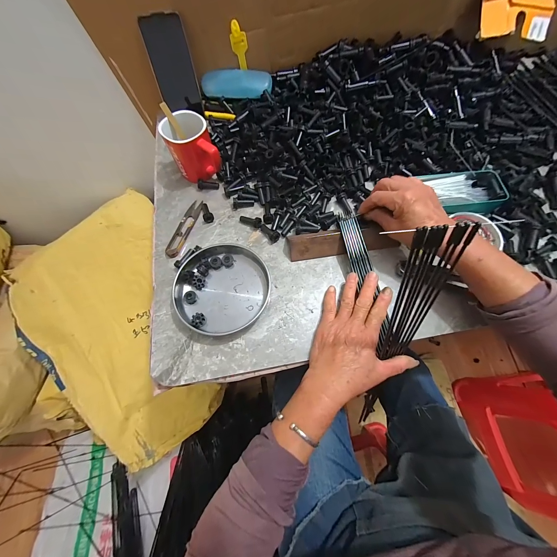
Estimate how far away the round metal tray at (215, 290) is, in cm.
37.3
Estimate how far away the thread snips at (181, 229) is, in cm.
41.6
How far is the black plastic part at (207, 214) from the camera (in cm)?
42.7
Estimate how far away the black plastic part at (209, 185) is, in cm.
45.0
